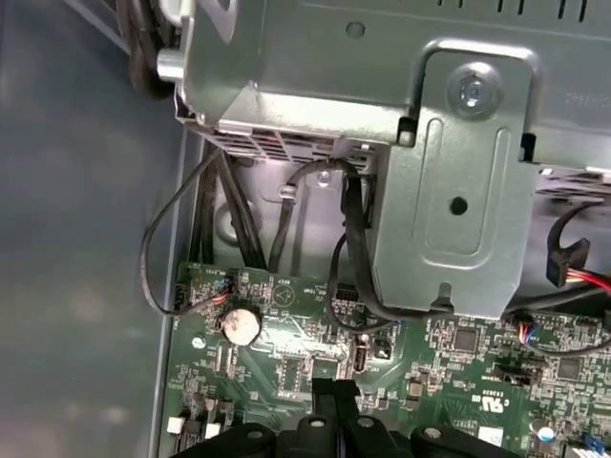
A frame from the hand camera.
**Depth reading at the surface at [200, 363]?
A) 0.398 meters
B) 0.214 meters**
B

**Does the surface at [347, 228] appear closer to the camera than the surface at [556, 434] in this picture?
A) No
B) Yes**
B

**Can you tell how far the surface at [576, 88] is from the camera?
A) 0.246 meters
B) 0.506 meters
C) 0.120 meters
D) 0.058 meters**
C

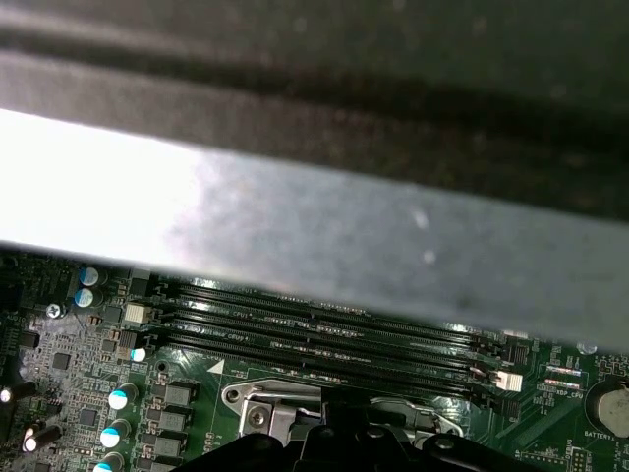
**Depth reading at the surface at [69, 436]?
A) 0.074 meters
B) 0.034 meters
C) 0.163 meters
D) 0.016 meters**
C

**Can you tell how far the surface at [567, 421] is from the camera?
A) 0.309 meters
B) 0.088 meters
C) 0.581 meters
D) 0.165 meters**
D

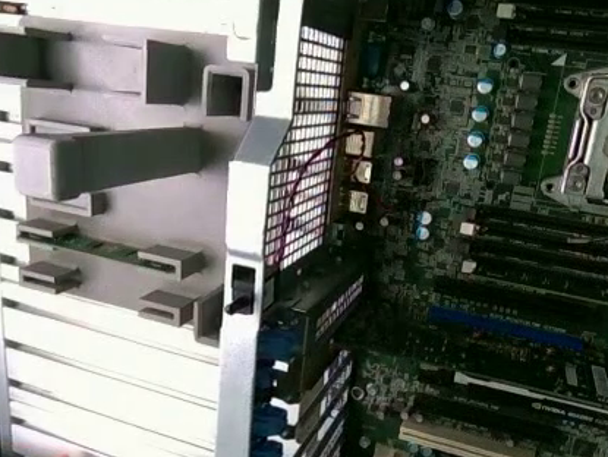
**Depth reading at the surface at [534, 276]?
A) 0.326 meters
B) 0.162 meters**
A

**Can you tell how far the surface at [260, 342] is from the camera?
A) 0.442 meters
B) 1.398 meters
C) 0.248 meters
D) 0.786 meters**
C

